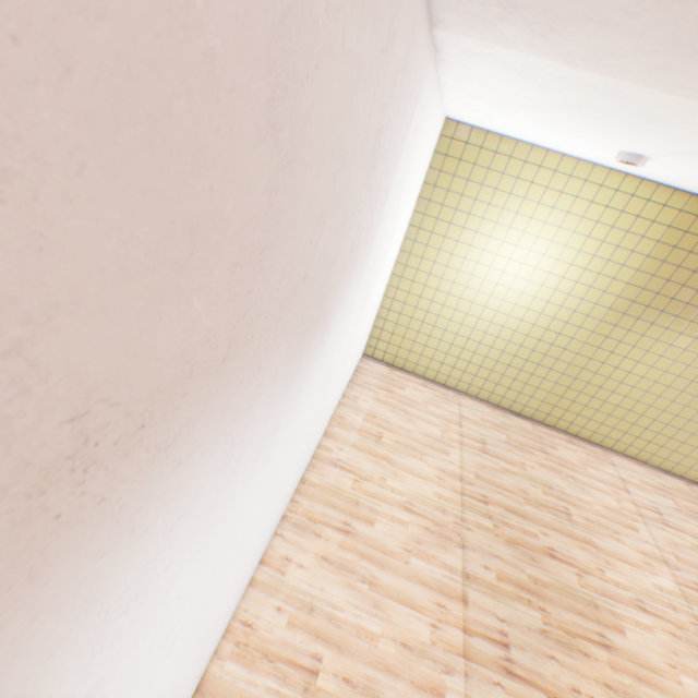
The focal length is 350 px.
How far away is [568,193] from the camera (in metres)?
5.33

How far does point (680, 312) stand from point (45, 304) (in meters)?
7.76

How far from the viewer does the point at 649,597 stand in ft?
14.4

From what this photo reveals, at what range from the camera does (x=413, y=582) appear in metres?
3.75

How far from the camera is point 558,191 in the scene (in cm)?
535

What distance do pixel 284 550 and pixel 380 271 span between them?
3369 millimetres

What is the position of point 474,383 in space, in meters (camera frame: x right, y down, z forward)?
(2.57, 0.70, 7.13)

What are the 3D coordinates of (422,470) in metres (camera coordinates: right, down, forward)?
(1.09, 1.79, 5.15)

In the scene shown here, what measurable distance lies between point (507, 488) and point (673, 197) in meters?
4.87

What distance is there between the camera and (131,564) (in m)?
0.91

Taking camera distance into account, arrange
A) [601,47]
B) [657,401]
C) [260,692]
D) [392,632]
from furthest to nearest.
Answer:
[657,401] → [392,632] → [260,692] → [601,47]

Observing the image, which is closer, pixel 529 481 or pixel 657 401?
pixel 529 481

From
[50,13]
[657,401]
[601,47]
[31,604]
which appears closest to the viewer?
[50,13]

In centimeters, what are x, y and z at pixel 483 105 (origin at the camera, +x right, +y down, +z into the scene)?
(139, -251, 359)

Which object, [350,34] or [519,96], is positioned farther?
[519,96]

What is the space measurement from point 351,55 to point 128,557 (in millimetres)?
1534

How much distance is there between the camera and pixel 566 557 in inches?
179

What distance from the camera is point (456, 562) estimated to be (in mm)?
4086

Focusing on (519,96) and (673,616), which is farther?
(673,616)

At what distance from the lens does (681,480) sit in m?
6.75

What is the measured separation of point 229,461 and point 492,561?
164 inches

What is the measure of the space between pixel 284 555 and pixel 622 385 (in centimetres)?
648

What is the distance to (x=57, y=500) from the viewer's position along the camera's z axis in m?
0.57
